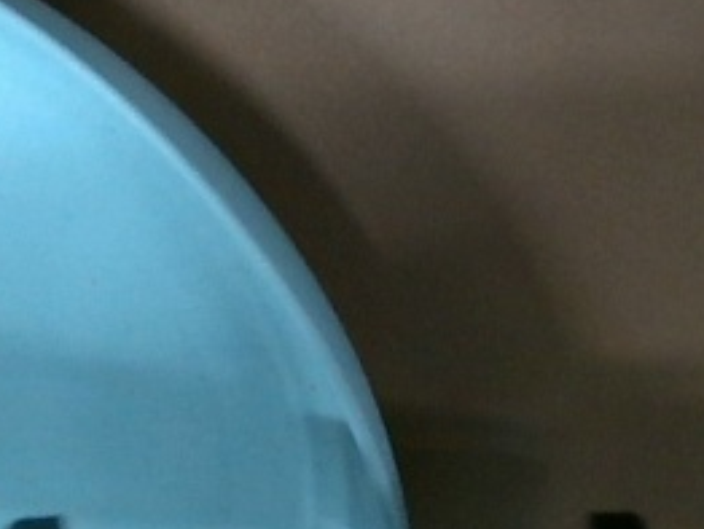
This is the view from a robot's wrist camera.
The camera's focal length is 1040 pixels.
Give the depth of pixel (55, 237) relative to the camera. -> 17.7 cm
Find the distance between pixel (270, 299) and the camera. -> 16.6 cm
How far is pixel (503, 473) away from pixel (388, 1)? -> 7.9 cm
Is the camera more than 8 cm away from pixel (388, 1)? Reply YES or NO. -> YES
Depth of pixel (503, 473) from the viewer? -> 17.1 cm
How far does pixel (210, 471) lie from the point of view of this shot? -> 19.0 cm
